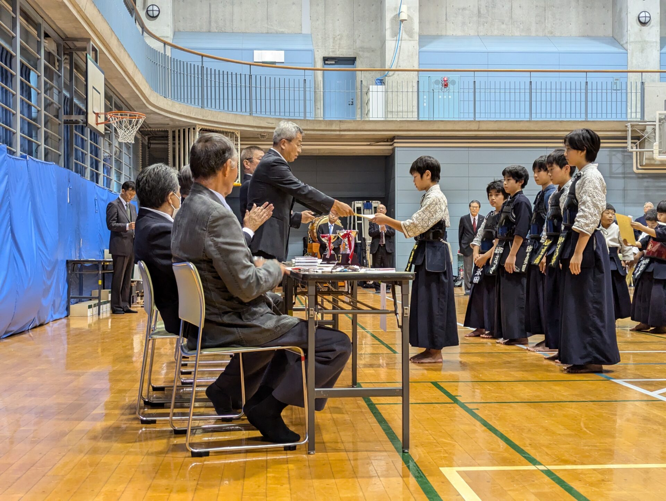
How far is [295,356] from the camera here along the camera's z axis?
2.68m

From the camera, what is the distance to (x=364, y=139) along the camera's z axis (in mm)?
13953

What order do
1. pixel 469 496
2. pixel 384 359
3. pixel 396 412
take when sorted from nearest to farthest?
pixel 469 496, pixel 396 412, pixel 384 359

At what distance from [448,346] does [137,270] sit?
250 inches

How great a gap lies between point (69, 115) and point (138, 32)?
8.55 feet

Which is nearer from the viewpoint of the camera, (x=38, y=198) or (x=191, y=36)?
(x=38, y=198)

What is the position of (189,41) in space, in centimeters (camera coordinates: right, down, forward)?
(-333, -484, 1513)

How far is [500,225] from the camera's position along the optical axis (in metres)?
5.65

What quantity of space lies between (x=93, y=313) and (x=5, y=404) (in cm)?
478

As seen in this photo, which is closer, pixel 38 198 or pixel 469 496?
pixel 469 496

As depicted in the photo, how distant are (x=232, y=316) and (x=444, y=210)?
229 cm

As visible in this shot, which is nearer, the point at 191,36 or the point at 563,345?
the point at 563,345

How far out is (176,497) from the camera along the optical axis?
213 cm

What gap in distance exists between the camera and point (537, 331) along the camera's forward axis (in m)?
5.45

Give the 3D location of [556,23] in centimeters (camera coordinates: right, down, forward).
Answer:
(556, -564, 1622)

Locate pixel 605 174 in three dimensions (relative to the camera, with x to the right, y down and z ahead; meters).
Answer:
(5.71, -1.61, 13.72)

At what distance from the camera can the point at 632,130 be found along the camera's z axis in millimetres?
13438

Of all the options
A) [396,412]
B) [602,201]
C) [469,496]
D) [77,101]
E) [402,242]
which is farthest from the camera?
[402,242]

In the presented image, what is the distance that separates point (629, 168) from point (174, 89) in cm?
938

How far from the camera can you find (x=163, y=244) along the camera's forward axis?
313 centimetres

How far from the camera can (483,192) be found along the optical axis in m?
13.8

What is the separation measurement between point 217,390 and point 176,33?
45.9 ft

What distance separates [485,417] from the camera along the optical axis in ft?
10.4
